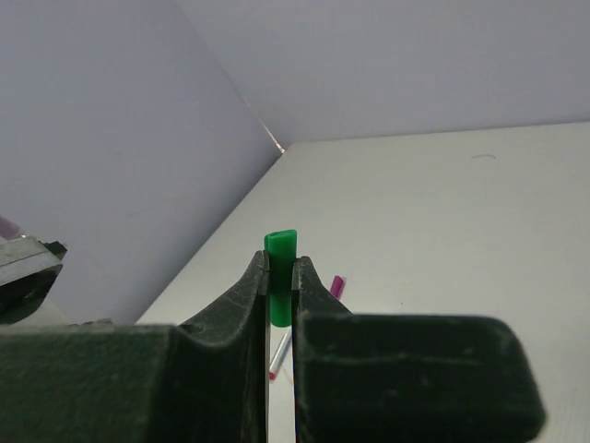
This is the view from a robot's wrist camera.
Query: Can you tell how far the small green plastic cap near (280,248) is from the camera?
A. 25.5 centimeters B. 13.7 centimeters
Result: B
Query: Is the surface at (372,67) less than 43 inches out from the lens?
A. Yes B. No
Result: A
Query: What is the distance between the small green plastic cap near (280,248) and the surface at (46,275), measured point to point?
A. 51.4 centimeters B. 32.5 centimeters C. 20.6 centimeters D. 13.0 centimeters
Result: D
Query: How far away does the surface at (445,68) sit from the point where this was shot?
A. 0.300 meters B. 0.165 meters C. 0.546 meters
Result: C
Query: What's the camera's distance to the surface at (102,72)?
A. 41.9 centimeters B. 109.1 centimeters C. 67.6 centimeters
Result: C
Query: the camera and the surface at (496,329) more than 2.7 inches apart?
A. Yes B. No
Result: B
